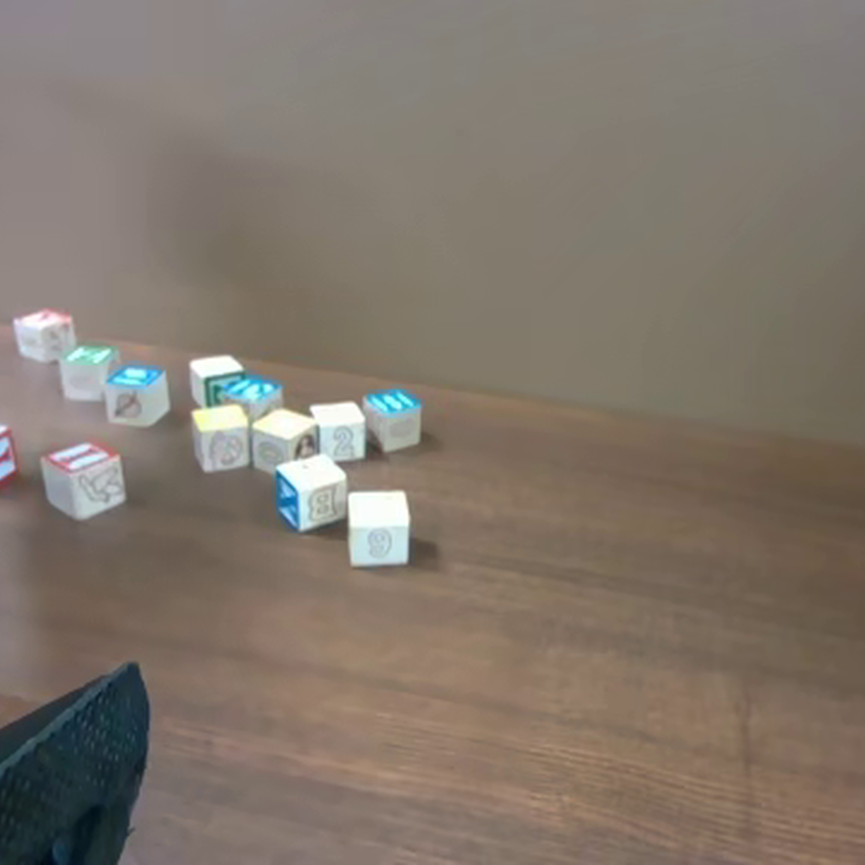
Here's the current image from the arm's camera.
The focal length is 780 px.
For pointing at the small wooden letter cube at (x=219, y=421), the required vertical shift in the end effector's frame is down.
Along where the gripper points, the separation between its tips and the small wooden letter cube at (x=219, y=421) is 0.370 m.
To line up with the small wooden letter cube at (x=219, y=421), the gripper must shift left.
